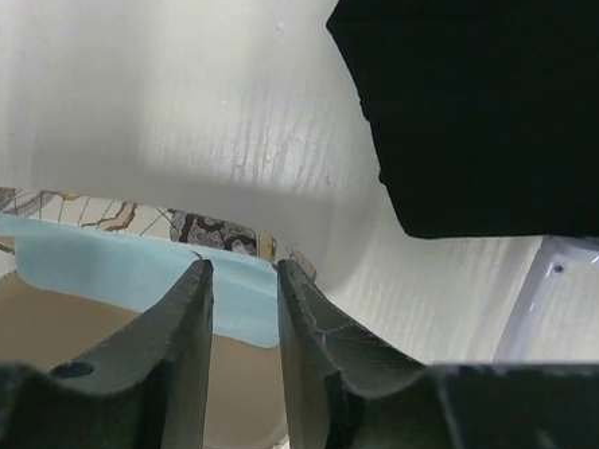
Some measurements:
further back: the surface at column 90, row 117 or the surface at column 474, row 194:
The surface at column 90, row 117.
the surface at column 151, row 137 distance from viewpoint:
8.8 inches.
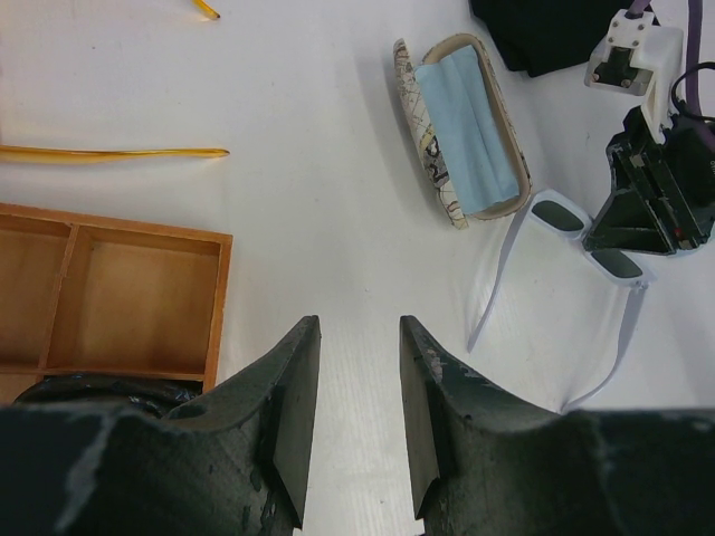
further back: the surface at column 125, row 322 or the surface at column 589, row 271:
The surface at column 589, row 271.
the surface at column 535, row 235 distance from viewpoint:
16.1 inches.
